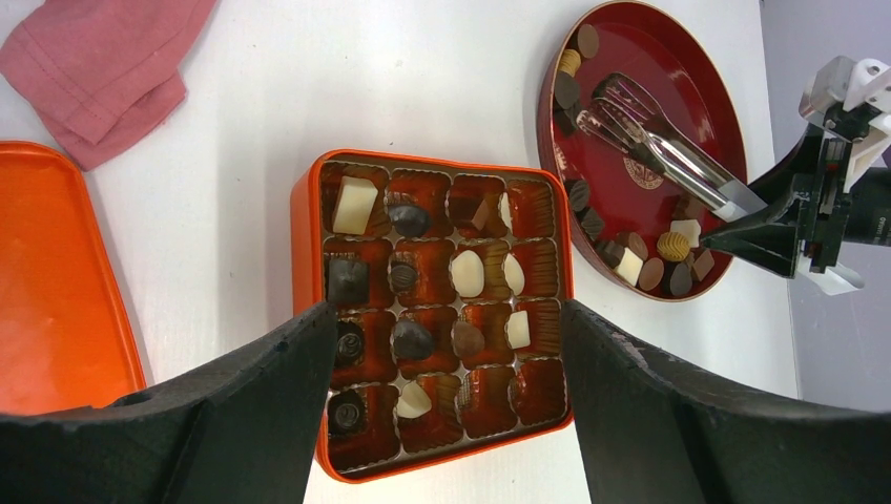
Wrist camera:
Does the red cloth seen at (94, 51) need moving right or left to be centred horizontally in the frame?
A. left
B. right
-> B
For the orange lid to end up horizontally centred in the image, which way sideways does it need to move?
A. left
B. right
-> B
is the orange gridded box seen at (496, 391) left of your jaws?
A. No
B. Yes
-> A
Which vertical direction in the image is the red cloth seen at (94, 51) from the orange gridded box seen at (496, 391)? Choose up or down.
A. down
B. up
-> B
